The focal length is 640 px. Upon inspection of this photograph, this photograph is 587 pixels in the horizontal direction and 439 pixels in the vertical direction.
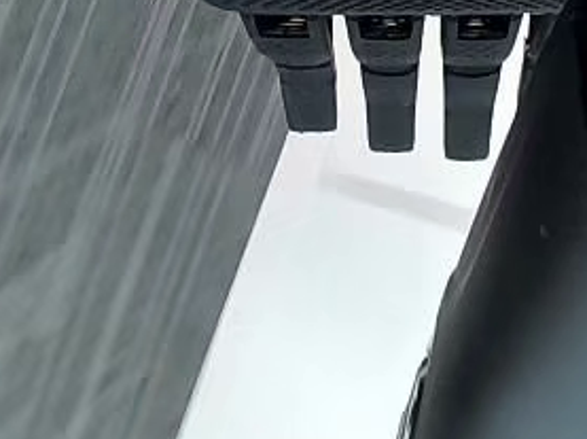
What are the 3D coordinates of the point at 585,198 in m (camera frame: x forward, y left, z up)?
(0.056, -0.027, 0.002)

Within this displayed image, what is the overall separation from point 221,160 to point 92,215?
12.6 cm

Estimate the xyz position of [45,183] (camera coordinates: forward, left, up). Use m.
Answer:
(0.617, 0.209, 0.035)

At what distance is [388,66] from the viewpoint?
0.154 m

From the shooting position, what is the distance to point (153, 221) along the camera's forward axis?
0.673 m

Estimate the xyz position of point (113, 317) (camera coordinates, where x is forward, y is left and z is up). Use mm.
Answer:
(684, 165, -89)

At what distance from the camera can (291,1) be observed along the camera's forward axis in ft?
0.318

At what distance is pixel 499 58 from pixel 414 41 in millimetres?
20

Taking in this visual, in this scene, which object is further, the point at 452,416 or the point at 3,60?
the point at 3,60

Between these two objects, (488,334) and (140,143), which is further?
(140,143)

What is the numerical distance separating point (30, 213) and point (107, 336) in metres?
0.142

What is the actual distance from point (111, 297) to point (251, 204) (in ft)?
0.510

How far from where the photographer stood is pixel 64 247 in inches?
25.29

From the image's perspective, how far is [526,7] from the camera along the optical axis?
84mm

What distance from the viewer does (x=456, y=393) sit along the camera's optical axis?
0.077 m

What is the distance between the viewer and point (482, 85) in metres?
0.153

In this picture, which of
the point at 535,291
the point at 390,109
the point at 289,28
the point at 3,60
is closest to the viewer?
the point at 535,291

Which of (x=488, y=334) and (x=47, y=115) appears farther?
(x=47, y=115)

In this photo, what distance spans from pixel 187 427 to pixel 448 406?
63.9cm

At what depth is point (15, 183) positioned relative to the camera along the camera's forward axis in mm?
606

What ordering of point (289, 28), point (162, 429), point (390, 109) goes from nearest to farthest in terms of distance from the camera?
1. point (289, 28)
2. point (390, 109)
3. point (162, 429)

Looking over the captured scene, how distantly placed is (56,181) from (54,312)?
123mm

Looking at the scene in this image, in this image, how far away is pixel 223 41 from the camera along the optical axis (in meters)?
0.649
